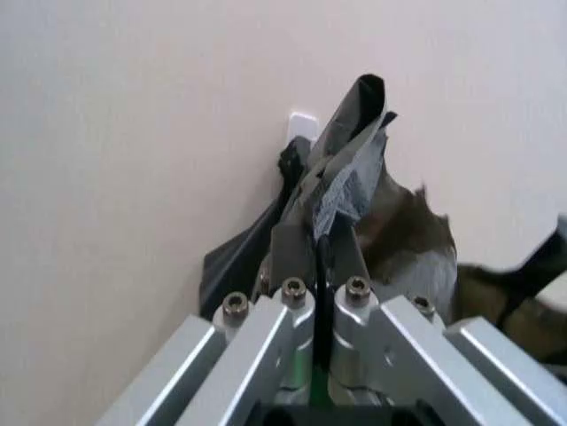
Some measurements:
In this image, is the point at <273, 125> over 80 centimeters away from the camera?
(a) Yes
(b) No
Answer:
b
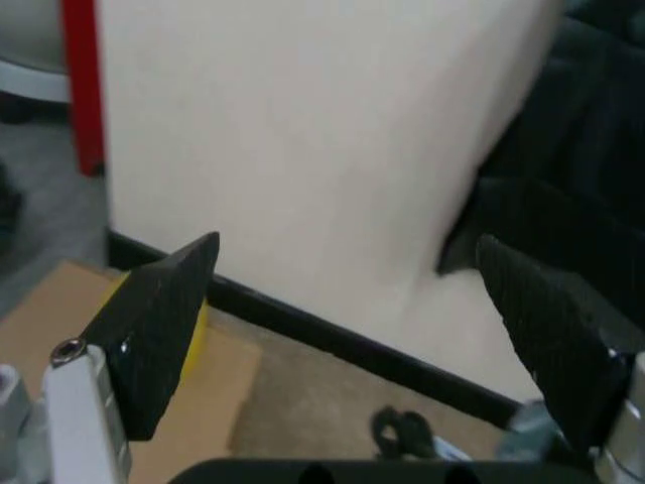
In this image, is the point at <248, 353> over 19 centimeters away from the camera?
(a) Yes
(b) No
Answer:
a
